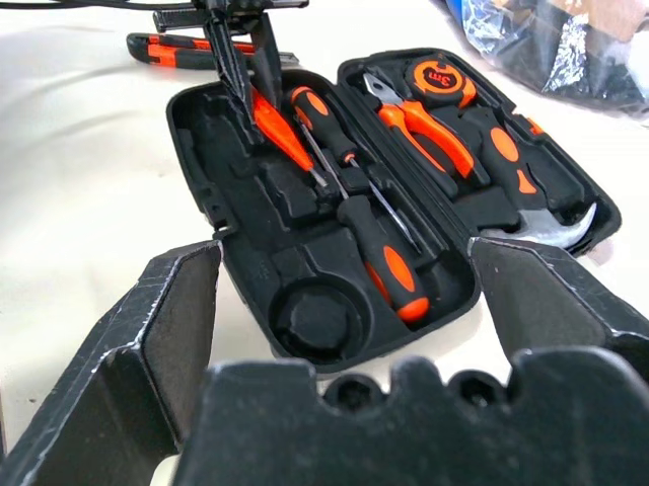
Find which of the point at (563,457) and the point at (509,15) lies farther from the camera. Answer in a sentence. Between the point at (563,457) and the point at (509,15), the one lying at greater depth is the point at (509,15).
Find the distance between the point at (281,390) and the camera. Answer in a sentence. Along the camera's viewing axis, the point at (281,390) is 1.9 inches out.
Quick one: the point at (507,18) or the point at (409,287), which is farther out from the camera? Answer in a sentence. In this photo, of the point at (409,287) and the point at (507,18), the more distant one is the point at (507,18).
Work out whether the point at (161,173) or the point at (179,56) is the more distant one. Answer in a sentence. Ranking the point at (161,173) and the point at (179,56) by depth, the farther comes out as the point at (179,56).
